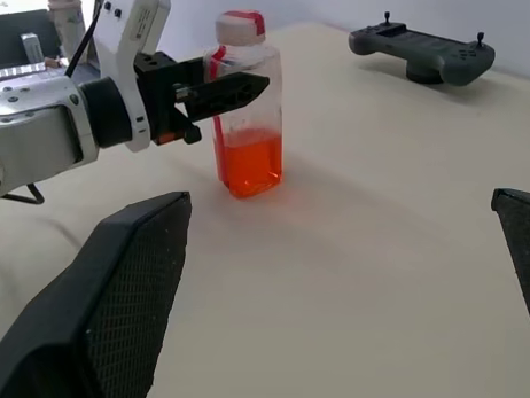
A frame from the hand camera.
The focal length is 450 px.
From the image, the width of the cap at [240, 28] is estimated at 36 millimetres.
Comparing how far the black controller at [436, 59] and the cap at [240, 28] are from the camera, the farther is the black controller.
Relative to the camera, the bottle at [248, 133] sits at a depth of 372 millimetres.
